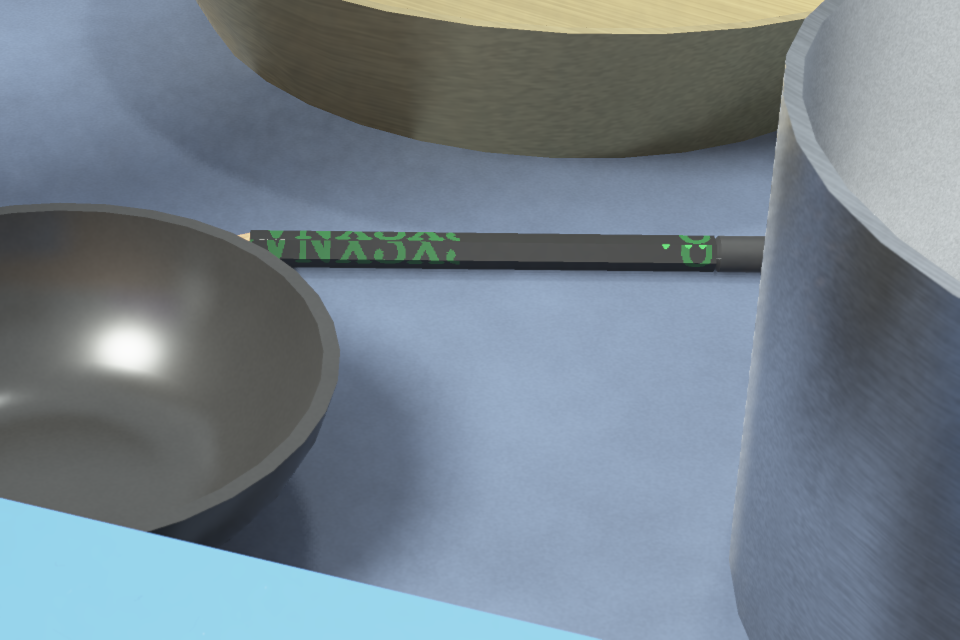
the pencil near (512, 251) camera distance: 436 millimeters.
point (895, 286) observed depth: 273 millimeters.
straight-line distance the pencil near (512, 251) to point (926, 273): 178 millimeters.
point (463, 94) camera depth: 466 millimeters.
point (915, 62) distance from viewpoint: 370 millimeters.
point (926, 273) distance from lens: 267 millimeters.
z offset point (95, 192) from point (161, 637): 205 millimeters.
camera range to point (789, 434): 313 millimeters.
